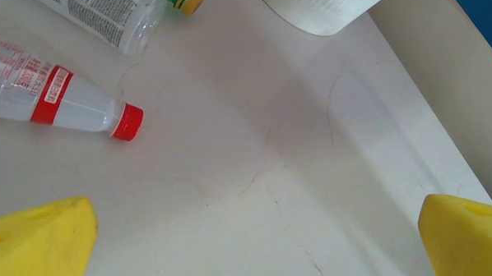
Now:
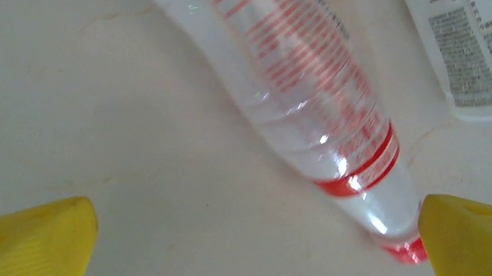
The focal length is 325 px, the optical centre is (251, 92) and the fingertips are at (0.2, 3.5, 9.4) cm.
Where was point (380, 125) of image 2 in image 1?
[42, 63]
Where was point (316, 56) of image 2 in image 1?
out of view
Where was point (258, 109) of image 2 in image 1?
out of view
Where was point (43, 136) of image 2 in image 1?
out of view
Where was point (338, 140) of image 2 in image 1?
[14, 78]
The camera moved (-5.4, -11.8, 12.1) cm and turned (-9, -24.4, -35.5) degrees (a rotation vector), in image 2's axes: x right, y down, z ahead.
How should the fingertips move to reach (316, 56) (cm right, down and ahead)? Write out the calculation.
Match in image 1: out of view, so can't triangulate
Depth by eye ≈ 12.5 cm
Right of the camera = (x - centre x) × depth / focal length = (316 - 251) × 12.5 / 325 = 2.5 cm
Down from the camera = (y - centre y) × depth / focal length = (56 - 92) × 12.5 / 325 = -1.4 cm
From the fingertips = (right, down, depth) - fingertips = (2.5, -1.4, 12.5) - (0.2, 3.5, 9.4) = (2.3, -4.9, 3.1) cm
If I closed now, would that point be between the fingertips? no
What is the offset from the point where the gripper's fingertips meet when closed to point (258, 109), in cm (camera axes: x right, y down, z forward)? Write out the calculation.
Match in image 1: out of view, so can't triangulate
Depth by eye ≈ 12.8 cm
Right of the camera = (x - centre x) × depth / focal length = (258 - 251) × 12.8 / 325 = 0.3 cm
Down from the camera = (y - centre y) × depth / focal length = (109 - 92) × 12.8 / 325 = 0.7 cm
From the fingertips = (right, down, depth) - fingertips = (0.3, 0.7, 12.8) - (0.2, 3.5, 9.4) = (0.1, -2.8, 3.4) cm
If I closed now, would that point be between the fingertips? no
